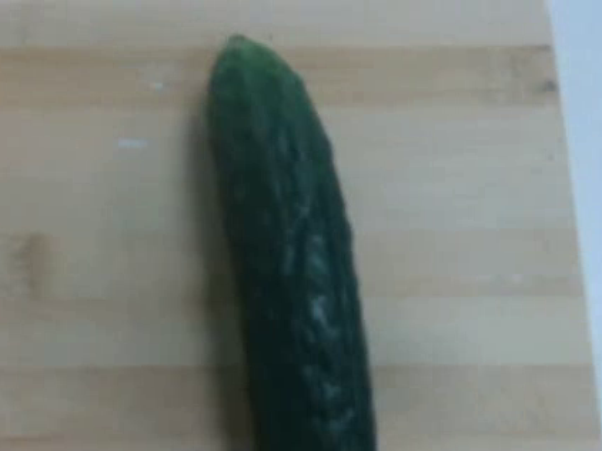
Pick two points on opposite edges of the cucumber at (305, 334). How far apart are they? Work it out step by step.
True span ≈ 3.5 cm
Opposite edges: (246, 343), (360, 326)
Span in the image = sqrt((360 - 246)^2 + (343 - 326)^2) = 115 px
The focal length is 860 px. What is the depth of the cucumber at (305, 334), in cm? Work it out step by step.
Distance from the camera = focal length * true span / span in the image = 860 * 3.5 / 115 = 26.2 cm
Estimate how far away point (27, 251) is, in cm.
29.6
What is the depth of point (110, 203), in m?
0.301
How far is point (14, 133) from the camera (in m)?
0.307
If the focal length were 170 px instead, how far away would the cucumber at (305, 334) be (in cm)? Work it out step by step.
Distance from the camera = focal length * true span / span in the image = 170 * 3.5 / 115 = 5.2 cm
